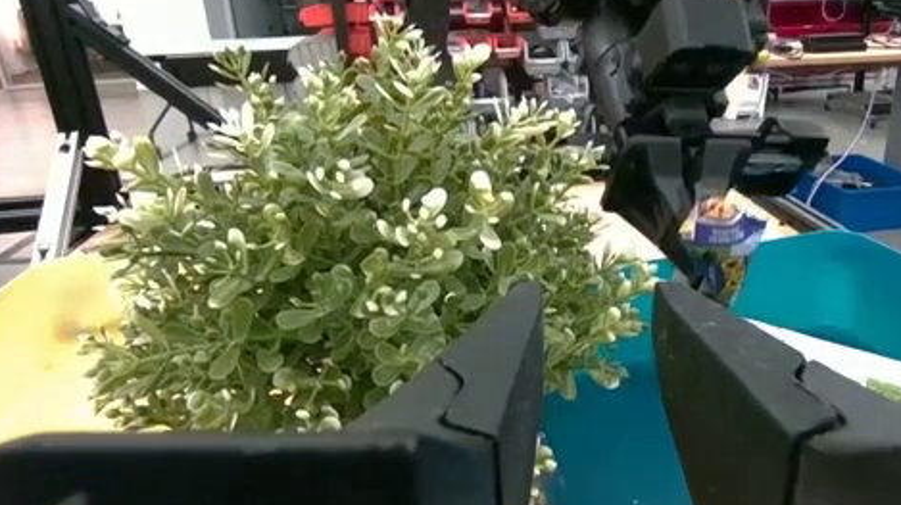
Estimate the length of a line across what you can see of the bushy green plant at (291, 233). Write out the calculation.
Physical span ≈ 13.4 cm
Edge pixels: (110, 258), (565, 196)
Span in the image = √((565 - 110)² + (258 - 196)²) = 459 px
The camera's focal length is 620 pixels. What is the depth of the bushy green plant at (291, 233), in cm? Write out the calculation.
Depth = focal length × physical span / span in the image = 620 × 13.4 / 459 = 18.1 cm
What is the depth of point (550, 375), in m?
0.196
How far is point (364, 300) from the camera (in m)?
0.161
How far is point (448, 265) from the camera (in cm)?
16.5
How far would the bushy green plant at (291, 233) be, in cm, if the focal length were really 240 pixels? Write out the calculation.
Depth = focal length × physical span / span in the image = 240 × 13.4 / 459 = 7.0 cm
